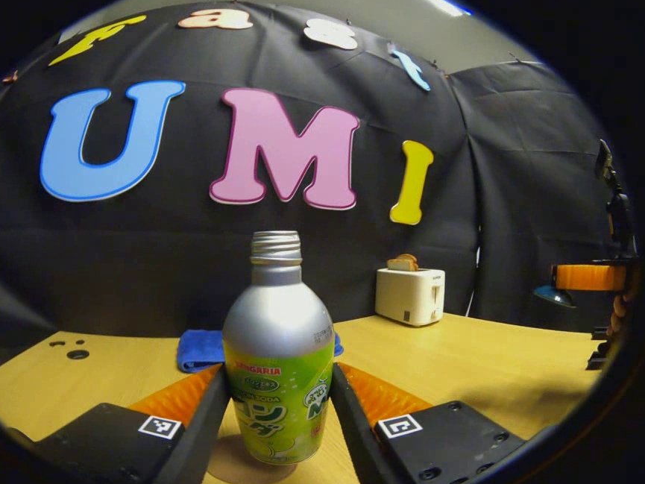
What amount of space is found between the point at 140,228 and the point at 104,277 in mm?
132

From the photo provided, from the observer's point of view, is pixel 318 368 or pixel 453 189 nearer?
pixel 318 368

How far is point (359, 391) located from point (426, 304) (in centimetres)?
44.4

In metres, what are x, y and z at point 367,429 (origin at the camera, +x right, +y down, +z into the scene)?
(0.021, 0.078, 0.062)

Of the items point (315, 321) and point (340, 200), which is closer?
point (315, 321)

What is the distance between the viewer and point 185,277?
0.380 meters

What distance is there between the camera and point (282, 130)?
44.3cm

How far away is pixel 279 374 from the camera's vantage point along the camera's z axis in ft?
0.299

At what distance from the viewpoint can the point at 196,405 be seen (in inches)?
2.76

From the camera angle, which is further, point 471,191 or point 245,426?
point 471,191

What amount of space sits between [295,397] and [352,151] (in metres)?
0.543

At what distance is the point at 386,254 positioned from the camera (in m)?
0.578

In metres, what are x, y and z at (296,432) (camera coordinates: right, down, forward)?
(-0.009, 0.120, 0.094)

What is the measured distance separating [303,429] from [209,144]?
0.479 m

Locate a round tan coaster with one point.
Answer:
[244,470]

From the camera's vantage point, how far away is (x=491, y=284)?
565 mm

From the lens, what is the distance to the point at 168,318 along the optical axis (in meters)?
0.366

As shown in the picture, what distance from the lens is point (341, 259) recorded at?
20.89 inches
